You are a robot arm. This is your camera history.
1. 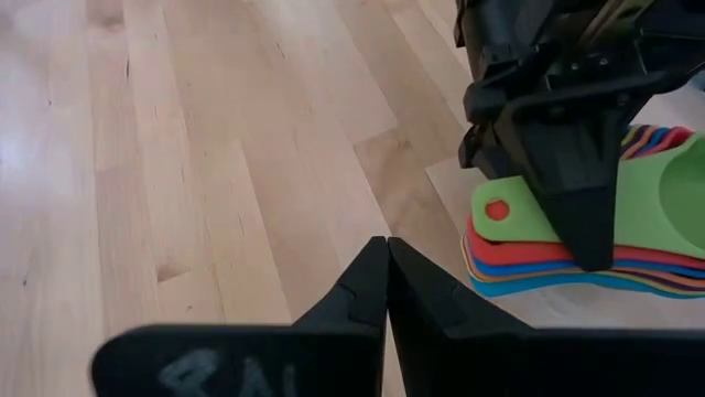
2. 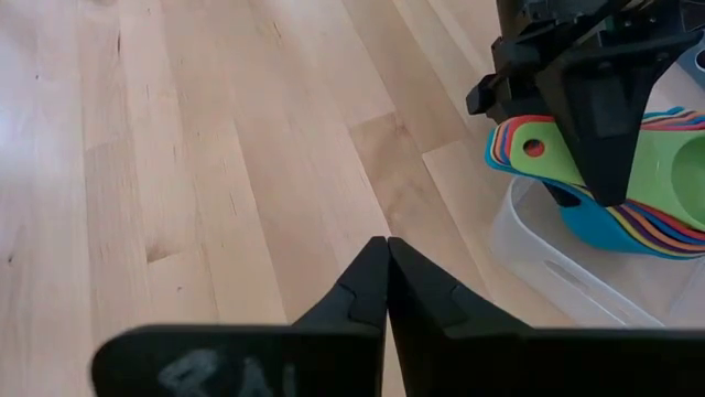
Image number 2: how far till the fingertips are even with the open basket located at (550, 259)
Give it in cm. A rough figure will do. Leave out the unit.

13

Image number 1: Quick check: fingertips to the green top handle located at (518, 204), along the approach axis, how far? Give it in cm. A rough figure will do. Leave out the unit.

5

